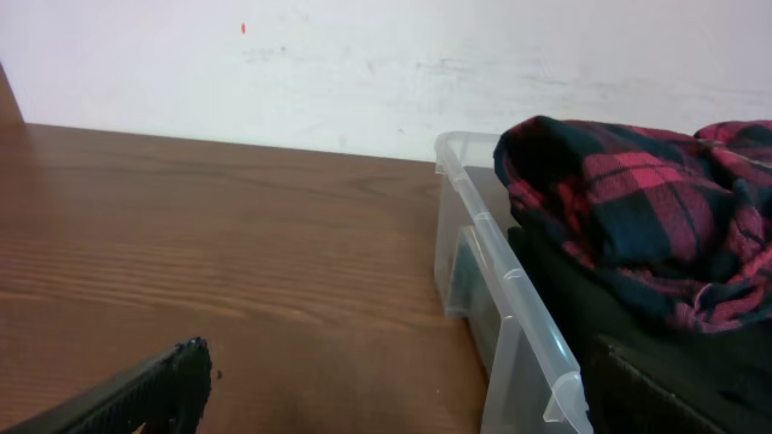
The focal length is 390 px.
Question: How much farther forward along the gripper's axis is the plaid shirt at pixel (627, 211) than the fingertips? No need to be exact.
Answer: 0.10 meters ahead.

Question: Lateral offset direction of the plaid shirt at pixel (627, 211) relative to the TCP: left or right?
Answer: Right.

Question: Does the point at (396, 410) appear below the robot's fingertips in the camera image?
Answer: Yes.

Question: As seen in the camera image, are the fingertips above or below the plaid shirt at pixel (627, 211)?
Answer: The fingertips appear below the plaid shirt at pixel (627, 211) in the camera image.

